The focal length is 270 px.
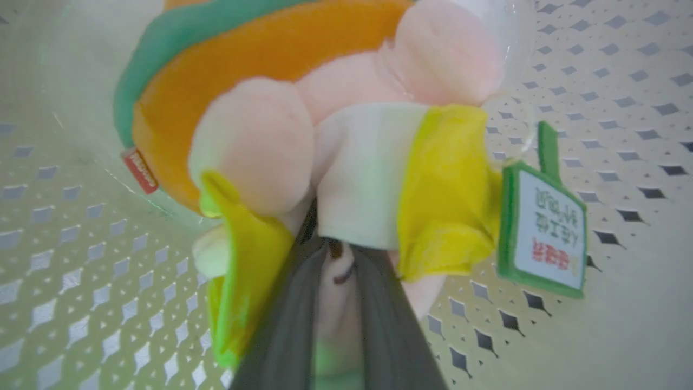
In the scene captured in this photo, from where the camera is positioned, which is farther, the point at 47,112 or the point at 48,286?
the point at 47,112

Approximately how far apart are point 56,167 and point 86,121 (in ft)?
0.09

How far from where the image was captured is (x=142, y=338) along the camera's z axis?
109 millimetres

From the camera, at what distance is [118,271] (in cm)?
11.9

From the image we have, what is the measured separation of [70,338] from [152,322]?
2.9 cm

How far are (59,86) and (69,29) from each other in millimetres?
27

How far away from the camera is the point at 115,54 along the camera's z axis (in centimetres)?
12.2

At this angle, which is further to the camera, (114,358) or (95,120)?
(95,120)

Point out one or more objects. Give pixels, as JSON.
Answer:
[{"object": "plush laundry", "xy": [358, 179]}, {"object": "green-edged tag", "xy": [547, 233]}]

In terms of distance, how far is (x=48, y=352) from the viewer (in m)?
0.08

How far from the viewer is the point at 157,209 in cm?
15.2

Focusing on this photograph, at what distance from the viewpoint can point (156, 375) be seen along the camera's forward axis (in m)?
0.10

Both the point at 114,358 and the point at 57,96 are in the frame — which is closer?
the point at 114,358

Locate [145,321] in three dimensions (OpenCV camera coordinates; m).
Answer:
(-0.086, 0.059, 0.114)

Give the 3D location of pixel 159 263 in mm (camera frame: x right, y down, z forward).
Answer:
(-94, 39, 135)

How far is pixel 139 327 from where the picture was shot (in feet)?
0.36

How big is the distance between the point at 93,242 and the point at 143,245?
2.1 centimetres

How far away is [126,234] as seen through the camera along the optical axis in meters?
0.13
